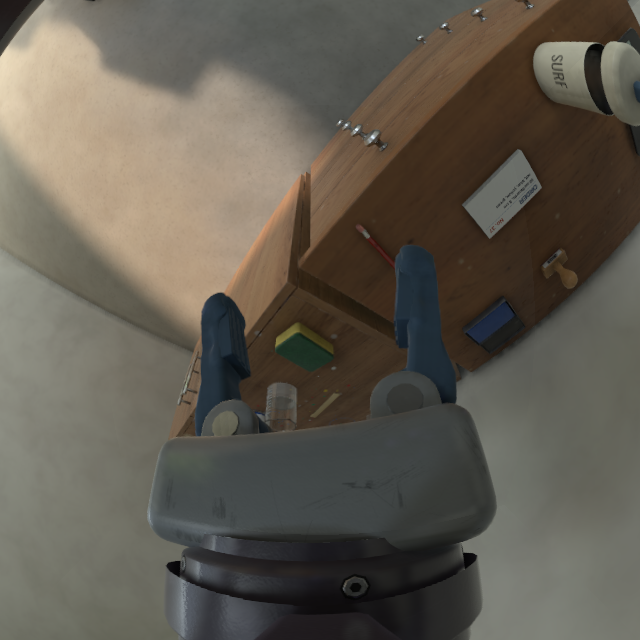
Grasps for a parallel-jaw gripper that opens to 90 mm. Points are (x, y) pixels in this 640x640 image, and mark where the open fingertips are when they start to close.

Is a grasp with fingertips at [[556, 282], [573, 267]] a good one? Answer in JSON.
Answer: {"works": true}

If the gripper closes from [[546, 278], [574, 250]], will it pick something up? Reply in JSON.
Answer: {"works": false, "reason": "misses"}

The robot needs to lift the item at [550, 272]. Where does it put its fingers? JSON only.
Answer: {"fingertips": [[554, 278], [574, 269]]}

